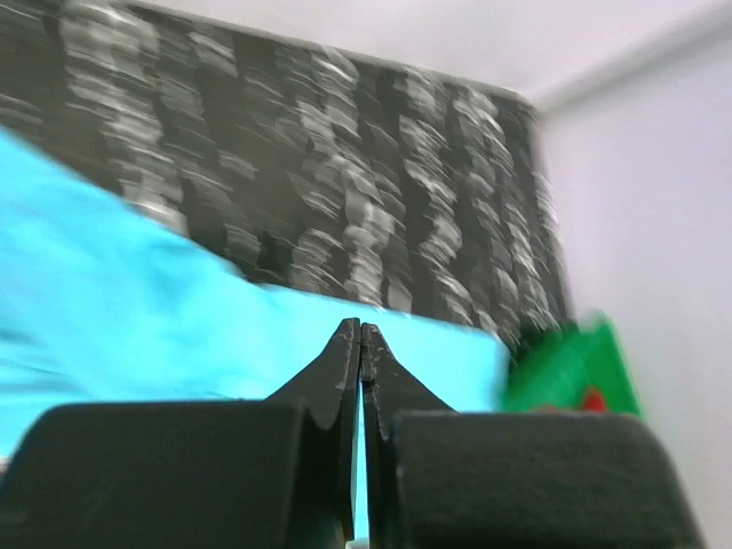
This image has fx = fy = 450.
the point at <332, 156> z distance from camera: 446 mm.
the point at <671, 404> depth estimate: 659 mm.
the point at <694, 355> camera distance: 628 mm.
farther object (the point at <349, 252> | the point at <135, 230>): The point at <349, 252>.
